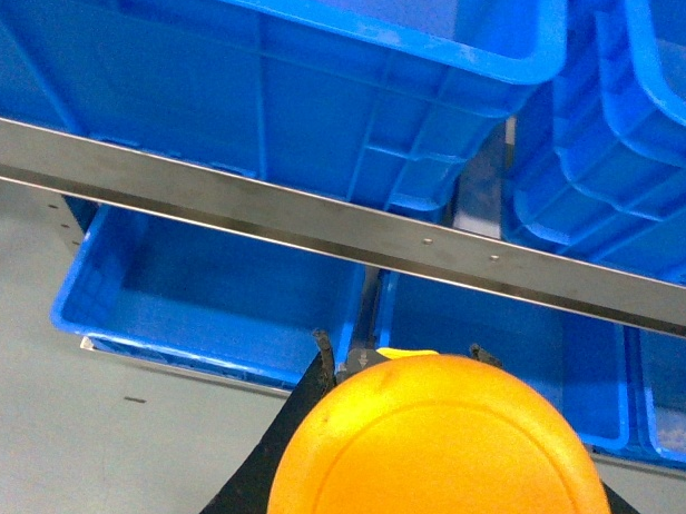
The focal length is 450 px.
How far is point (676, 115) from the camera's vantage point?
0.655 ft

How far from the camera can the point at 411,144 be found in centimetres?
25.5

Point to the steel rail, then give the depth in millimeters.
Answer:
[326, 228], 353 millimeters

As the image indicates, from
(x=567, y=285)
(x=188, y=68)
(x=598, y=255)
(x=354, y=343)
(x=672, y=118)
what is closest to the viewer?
(x=672, y=118)

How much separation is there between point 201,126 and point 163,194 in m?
0.09

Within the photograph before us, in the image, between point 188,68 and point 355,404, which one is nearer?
point 355,404

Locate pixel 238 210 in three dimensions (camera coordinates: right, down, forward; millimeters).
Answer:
(-82, -36, 352)

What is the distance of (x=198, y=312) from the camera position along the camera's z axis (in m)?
0.80

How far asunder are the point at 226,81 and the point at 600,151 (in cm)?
20.6

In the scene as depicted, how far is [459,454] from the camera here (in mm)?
60

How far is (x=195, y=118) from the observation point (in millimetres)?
274

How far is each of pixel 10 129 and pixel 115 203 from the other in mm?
91

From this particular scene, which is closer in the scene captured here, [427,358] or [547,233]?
[427,358]

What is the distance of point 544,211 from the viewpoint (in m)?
0.31

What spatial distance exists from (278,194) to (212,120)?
0.227 ft

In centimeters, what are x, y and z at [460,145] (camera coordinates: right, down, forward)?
(6.6, -6.4, 25.1)

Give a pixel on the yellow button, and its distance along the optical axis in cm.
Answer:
(437, 447), 6.1 cm

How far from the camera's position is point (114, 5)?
0.21m

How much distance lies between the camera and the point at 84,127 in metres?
0.31
